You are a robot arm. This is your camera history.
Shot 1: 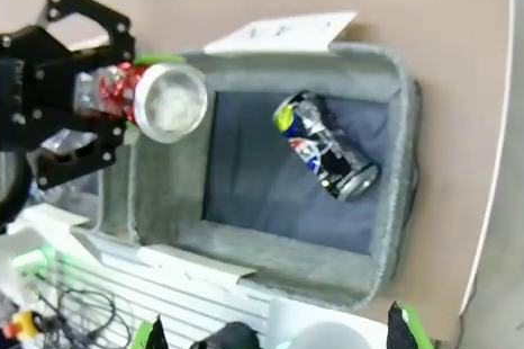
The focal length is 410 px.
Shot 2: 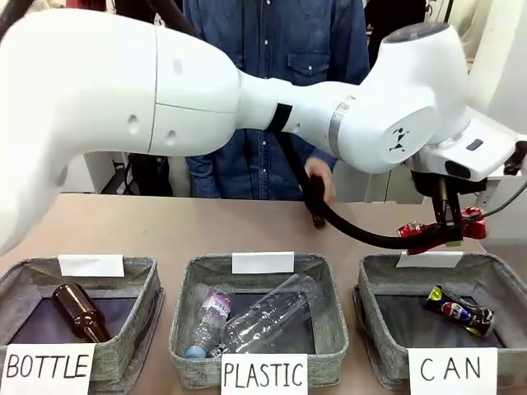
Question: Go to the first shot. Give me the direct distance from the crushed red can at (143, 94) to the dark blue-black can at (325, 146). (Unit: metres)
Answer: 0.212

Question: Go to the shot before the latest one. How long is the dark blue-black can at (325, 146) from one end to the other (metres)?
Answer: 0.119

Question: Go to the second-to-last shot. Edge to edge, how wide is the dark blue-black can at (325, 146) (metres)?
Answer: 0.051

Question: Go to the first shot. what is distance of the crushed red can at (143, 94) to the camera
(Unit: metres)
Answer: 0.223

